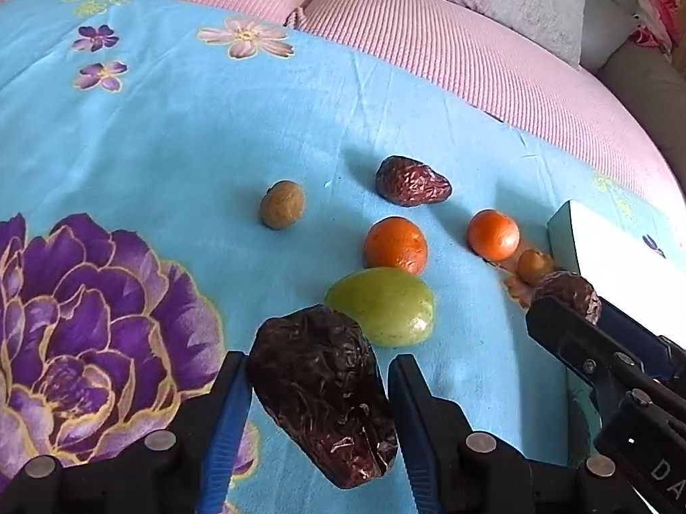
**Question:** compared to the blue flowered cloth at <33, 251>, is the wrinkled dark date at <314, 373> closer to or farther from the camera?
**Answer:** closer

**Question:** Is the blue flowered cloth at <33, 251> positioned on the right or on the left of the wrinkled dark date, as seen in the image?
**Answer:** left

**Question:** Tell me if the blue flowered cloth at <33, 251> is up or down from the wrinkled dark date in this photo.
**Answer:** up

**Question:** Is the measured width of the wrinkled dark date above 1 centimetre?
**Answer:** yes

